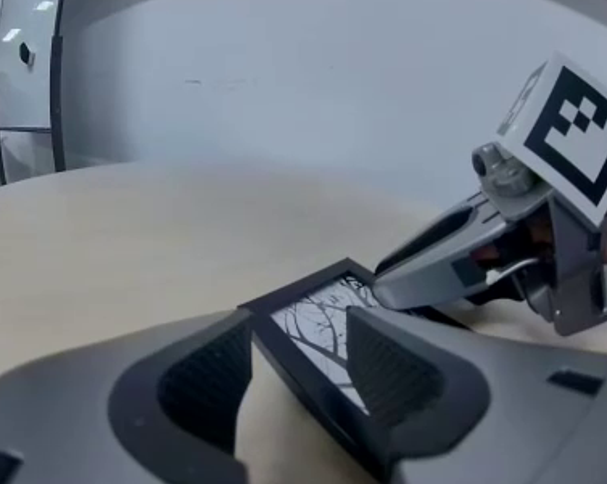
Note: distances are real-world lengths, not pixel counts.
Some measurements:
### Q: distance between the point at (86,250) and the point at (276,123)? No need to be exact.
55 centimetres

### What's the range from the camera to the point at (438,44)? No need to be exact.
41 centimetres

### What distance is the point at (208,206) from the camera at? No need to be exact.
38 centimetres

